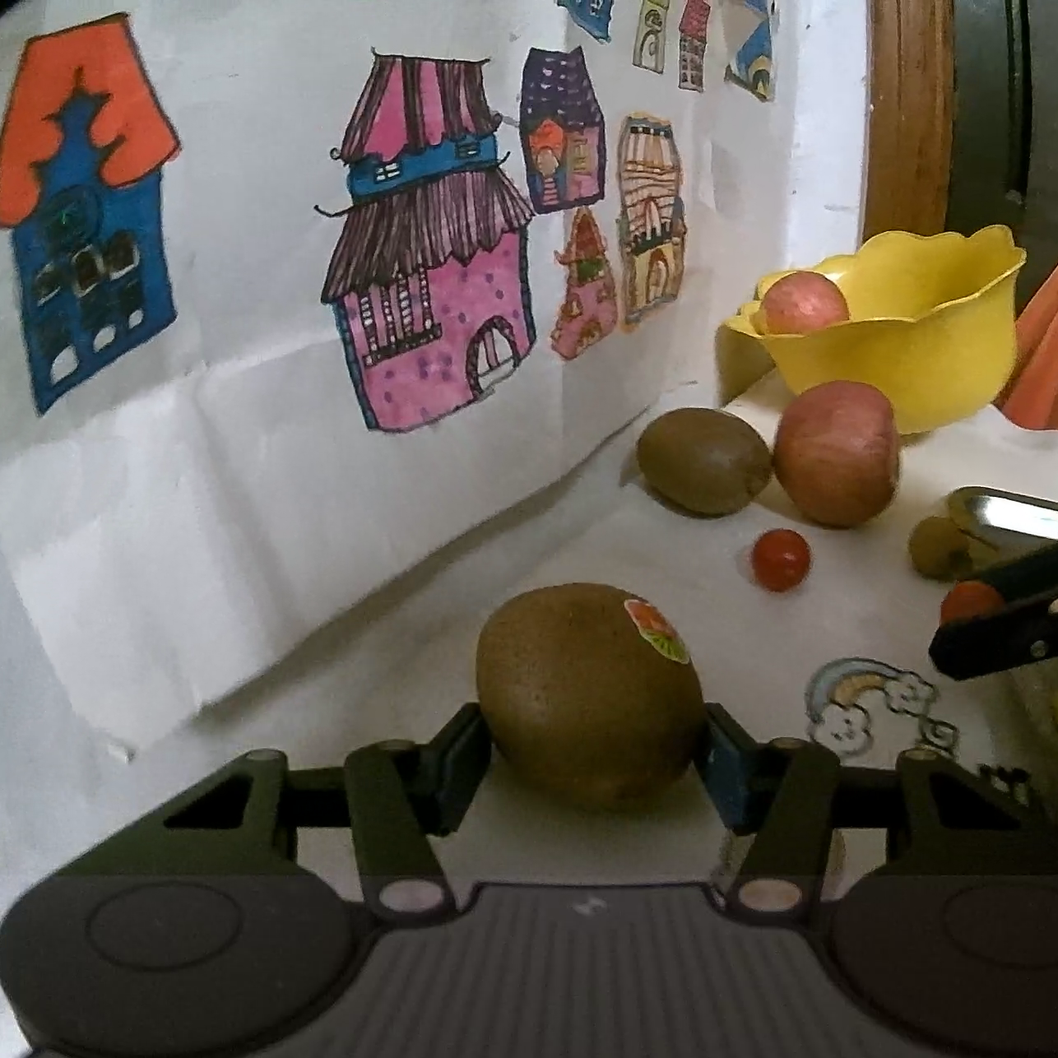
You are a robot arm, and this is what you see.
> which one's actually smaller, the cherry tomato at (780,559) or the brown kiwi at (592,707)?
The cherry tomato
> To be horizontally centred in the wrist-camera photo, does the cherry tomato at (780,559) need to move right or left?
Left
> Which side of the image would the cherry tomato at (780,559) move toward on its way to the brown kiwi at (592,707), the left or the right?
Left
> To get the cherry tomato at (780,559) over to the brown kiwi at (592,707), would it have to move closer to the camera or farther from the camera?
Closer
